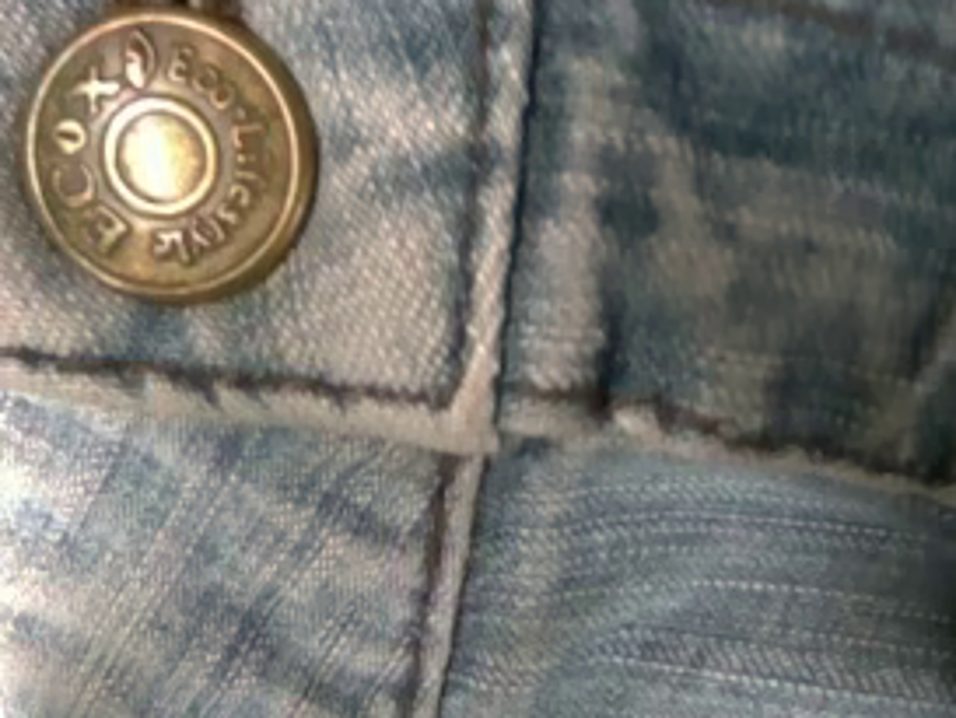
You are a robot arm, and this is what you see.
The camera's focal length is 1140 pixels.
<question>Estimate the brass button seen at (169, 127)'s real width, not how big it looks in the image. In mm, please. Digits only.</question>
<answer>21</answer>
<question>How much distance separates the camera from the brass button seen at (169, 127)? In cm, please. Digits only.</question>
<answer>8.1</answer>
